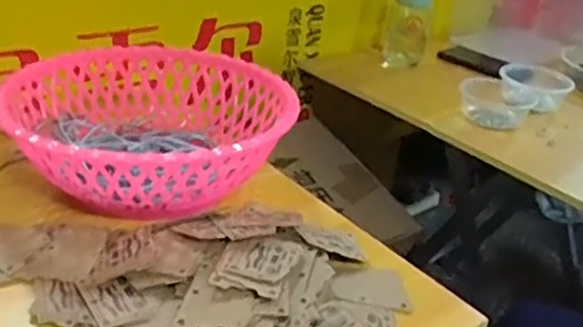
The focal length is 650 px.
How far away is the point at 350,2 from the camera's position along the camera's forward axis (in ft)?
3.908

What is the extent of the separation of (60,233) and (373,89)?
29.08 inches

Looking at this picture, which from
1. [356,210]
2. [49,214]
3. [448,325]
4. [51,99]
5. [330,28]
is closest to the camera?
[448,325]

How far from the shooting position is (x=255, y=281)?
53.2 cm

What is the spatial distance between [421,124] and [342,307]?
1.645 ft

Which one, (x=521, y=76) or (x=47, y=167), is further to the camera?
(x=521, y=76)

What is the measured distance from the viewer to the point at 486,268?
1.426m

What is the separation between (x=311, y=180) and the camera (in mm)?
1076

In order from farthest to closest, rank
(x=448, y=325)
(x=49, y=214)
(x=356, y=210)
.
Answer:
(x=356, y=210), (x=49, y=214), (x=448, y=325)

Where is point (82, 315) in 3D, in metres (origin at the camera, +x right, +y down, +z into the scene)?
(-0.166, 0.121, 0.512)

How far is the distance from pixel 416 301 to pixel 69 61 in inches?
19.40

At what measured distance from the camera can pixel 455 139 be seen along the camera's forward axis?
94.2 cm

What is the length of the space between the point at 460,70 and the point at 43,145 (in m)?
0.916

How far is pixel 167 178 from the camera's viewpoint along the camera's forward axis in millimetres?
586

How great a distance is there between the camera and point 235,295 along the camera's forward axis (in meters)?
0.525

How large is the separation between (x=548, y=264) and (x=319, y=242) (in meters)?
1.283

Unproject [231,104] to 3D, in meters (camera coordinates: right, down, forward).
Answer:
(-0.075, -0.075, 0.817)

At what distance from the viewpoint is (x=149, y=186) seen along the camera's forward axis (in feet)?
1.936

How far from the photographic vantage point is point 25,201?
26.07 inches

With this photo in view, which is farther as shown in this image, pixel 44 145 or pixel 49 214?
pixel 49 214

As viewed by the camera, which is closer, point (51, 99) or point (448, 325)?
point (448, 325)

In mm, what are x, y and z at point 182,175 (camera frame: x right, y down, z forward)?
(-99, 11, 588)

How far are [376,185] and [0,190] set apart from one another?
632 millimetres
